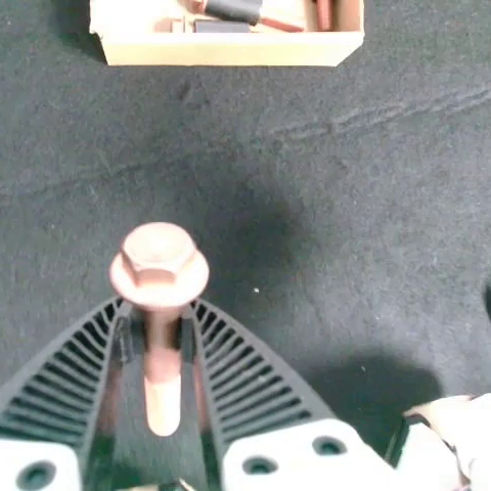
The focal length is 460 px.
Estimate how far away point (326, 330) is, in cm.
30.2
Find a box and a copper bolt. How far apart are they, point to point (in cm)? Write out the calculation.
Box: at (133, 30), depth: about 28.6 cm
Copper bolt: at (159, 271), depth: about 10.1 cm
Gap in the image plane: about 13.8 cm
Depth gap = 28.6 - 10.1 = 18.5 cm
Straight-line distance = sqrt(gap in the image plane^2 + depth gap^2) = sqrt(13.8^2 + 18.5^2) = 23.1 cm
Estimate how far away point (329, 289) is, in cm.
30.3
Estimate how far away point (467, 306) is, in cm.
30.9
